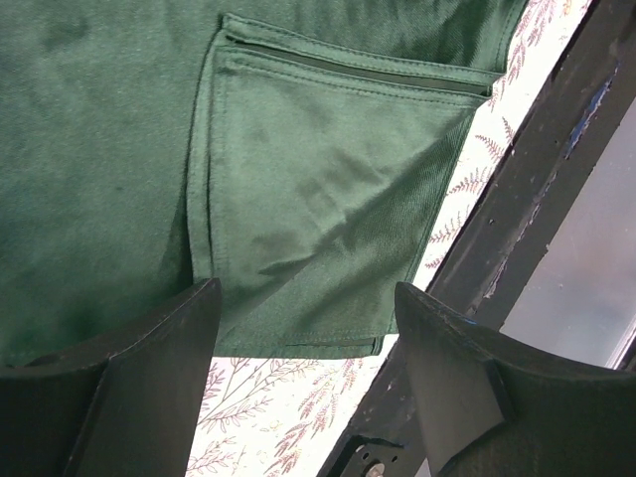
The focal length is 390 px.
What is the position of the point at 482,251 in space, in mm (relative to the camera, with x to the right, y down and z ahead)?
(131, 7, 294)

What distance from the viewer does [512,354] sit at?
0.258ft

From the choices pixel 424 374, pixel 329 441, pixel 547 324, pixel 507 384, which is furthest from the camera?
pixel 547 324

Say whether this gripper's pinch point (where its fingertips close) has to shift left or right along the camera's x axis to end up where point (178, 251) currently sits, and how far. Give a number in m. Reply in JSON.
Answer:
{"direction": "left", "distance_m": 0.053}

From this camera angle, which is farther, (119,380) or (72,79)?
(72,79)

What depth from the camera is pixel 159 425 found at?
9.1 centimetres

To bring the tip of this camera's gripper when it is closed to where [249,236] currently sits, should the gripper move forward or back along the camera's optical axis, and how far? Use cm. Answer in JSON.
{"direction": "forward", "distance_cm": 2.5}

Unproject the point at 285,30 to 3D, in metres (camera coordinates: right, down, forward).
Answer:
(-0.010, -0.086, 0.157)

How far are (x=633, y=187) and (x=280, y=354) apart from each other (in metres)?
0.442

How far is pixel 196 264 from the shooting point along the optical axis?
6.53 inches

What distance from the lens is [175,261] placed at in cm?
16.2

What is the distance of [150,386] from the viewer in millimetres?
86

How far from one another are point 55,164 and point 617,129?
0.439m

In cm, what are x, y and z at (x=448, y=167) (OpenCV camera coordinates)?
(8.4, -4.5, 23.5)

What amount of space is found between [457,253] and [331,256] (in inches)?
4.58

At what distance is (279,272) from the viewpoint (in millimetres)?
187

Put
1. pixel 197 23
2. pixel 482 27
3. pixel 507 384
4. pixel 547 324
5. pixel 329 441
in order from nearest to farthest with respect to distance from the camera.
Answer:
pixel 507 384 < pixel 197 23 < pixel 482 27 < pixel 329 441 < pixel 547 324

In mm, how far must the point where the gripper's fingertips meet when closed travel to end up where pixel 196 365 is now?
49

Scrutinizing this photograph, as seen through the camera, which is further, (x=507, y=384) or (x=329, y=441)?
(x=329, y=441)

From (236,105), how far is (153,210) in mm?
53

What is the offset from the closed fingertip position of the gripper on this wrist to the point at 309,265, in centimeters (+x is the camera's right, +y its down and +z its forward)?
(0.1, -0.6, 5.2)

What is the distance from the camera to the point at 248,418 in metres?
0.216

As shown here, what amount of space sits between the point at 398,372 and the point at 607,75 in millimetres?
293

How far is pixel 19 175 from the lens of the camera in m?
0.125

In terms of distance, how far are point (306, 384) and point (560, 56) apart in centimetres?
28.3

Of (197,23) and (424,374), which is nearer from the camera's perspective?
(424,374)

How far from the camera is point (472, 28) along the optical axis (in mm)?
210
